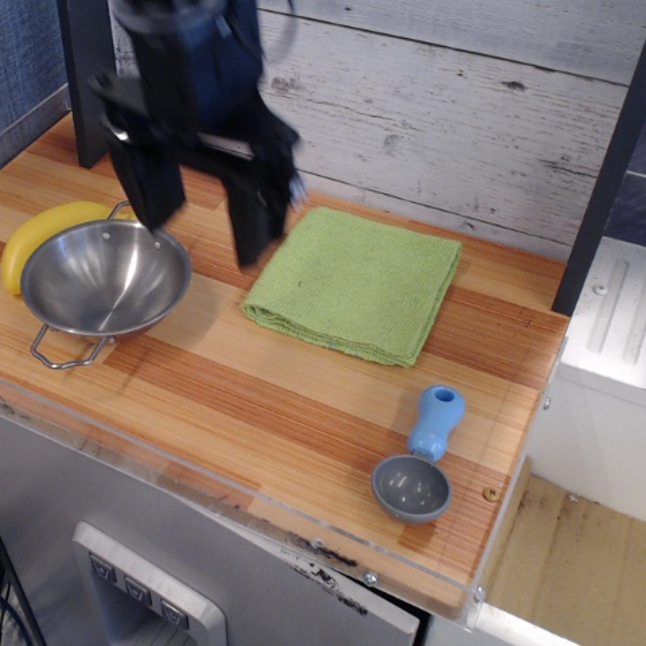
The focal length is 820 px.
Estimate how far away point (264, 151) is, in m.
0.317
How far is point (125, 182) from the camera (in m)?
0.363
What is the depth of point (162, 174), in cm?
37.0
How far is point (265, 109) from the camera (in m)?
0.318
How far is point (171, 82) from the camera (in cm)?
30.5
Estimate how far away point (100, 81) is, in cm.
35.1
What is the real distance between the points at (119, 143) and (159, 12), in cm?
7.2
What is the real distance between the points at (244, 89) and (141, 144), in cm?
5.3
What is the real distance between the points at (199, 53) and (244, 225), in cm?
6.9
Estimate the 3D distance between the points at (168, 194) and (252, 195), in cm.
7.7
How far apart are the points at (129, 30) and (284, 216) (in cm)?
10.1
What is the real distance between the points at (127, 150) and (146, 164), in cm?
1.5
